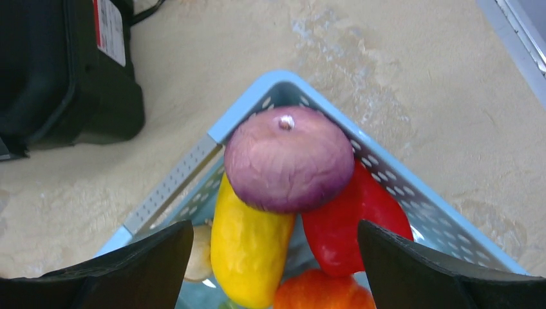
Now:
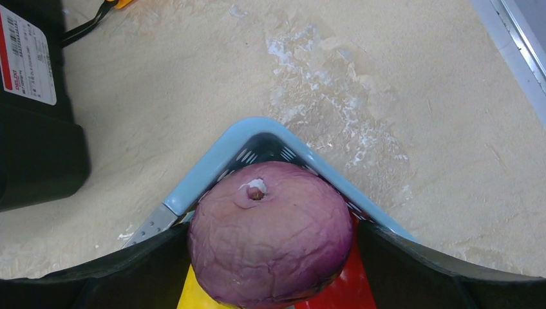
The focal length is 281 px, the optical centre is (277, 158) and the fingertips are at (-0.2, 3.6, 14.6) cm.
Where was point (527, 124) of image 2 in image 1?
[519, 93]
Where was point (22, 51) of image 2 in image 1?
[107, 21]
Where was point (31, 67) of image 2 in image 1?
[112, 34]
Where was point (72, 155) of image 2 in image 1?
[134, 105]
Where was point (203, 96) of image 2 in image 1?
[237, 65]
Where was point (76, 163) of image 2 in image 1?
[136, 113]
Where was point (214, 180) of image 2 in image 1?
[246, 117]
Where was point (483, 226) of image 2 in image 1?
[478, 181]
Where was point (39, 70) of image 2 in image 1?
[116, 38]
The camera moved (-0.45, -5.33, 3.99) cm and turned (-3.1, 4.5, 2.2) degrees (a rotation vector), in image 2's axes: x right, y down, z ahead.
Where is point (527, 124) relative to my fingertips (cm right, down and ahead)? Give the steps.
Match in image 1: (519, 93)
Lens distortion: small
Corrected for the turn = (519, 93) rotated by (3.1, -4.5, -2.2) degrees = (483, 73)
Disparity in y = 73 - 124 = -51 px
Pixels from centre = 73 - 158 = -85 px
Depth = (focal length * move down - pixels from centre * move ahead) / disparity = (281 * (-5.33) - (-85) * 3.99) / (-51) = (-1497.73 - (-339.15)) / (-51) = -1158.58 / (-51) = 22.7 cm
Right of the camera ~ 20.5 cm
Down from the camera ~ -2.8 cm
From the fingertips = (right, down, depth) - fingertips = (20.5, -2.8, 22.7) - (-0.2, 3.6, 14.6) = (20.7, -6.4, 8.1) cm
If I closed now, would that point be between the fingertips? no
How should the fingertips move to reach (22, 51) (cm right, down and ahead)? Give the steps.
Match in image 1: (107, 21)
Lens distortion: small
Corrected for the turn = (107, 21) rotated by (3.1, -4.5, -2.2) degrees = (64, 1)
Disparity in y = 1 - 51 = -50 px
Pixels from centre = 1 - 158 = -157 px
Depth = (focal length * move down - pixels from centre * move ahead) / disparity = (281 * (-5.33) - (-157) * 3.99) / (-50) = (-1497.73 - (-626.43)) / (-50) = -871.3 / (-50) = 17.4 cm
Right of the camera ~ -16.1 cm
Down from the camera ~ -6.8 cm
From the fingertips = (right, down, depth) - fingertips = (-16.1, -6.8, 17.4) - (-0.2, 3.6, 14.6) = (-15.9, -10.4, 2.8) cm
If I closed now, would that point be between the fingertips? no
